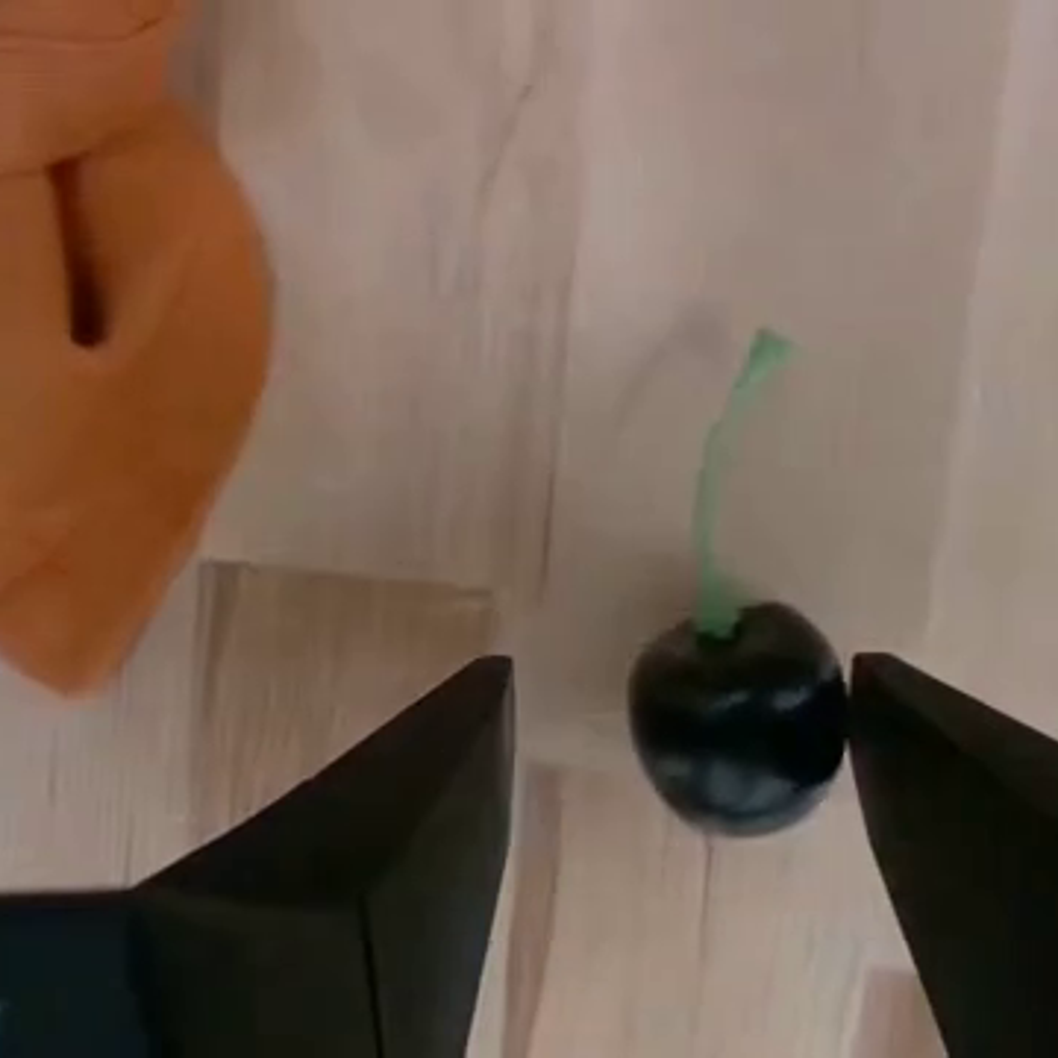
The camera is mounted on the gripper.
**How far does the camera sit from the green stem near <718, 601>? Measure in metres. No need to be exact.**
0.12 metres

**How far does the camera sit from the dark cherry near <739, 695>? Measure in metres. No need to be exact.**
0.10 metres

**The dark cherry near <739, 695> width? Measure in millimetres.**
23 millimetres

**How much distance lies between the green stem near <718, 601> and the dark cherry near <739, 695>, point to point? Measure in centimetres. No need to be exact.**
2 centimetres

